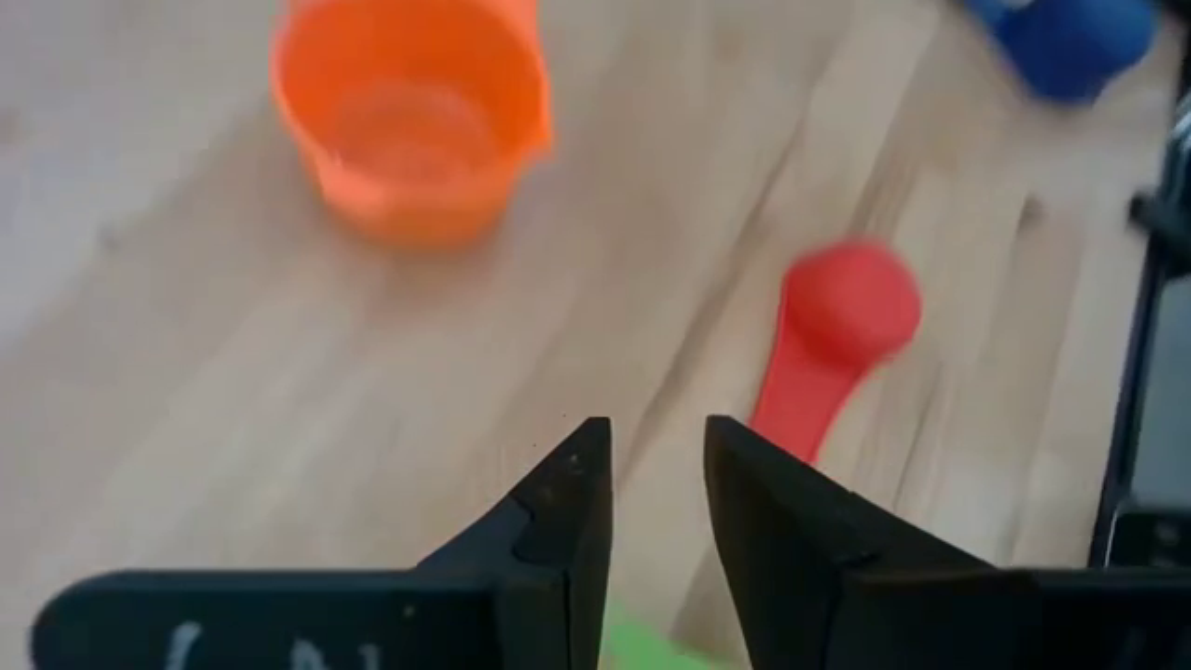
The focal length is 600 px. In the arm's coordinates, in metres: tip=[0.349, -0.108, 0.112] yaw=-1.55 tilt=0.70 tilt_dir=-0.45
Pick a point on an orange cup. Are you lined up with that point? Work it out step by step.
Orange cup: pixel (412, 90)
Where the gripper would land, going straight down: (513, 475)
Gap right in the picture ~ -0.047 m
Gap up in the picture ~ 0.143 m
Picture right, in the arm's axes = (cos(yaw), sin(yaw)) = (cos(-1.55), sin(-1.55)) = (0.021, -1.000)
Picture up, in the arm's axes = (-sin(yaw), cos(yaw)) = (1.000, 0.021)
Move = gap right * picture right + gap up * picture up = -0.047 * (0.021, -1.000) + 0.143 * (1.000, 0.021) = (0.142, 0.050) m
Target = tip + move = (0.349, -0.108) + (0.142, 0.050) = (0.491, -0.058) m
Length of the move = sqrt(0.142**2 + 0.050**2) = 0.151 m
Lined up (within 0.02 m)? 0.151 >= 0.02, so no
